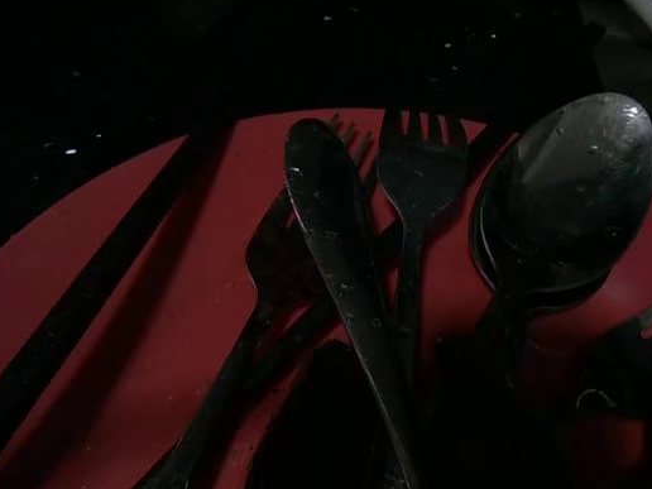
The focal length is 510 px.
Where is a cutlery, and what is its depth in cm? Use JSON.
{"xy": [4, 407], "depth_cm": 10.0}
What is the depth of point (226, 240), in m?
0.140
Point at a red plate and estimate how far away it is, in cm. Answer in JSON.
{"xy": [128, 389], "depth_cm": 11.4}
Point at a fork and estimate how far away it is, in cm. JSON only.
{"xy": [633, 360], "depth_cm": 11.6}
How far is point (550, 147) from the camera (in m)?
0.123
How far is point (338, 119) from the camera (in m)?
0.146
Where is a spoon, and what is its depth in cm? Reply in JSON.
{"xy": [565, 199], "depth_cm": 12.1}
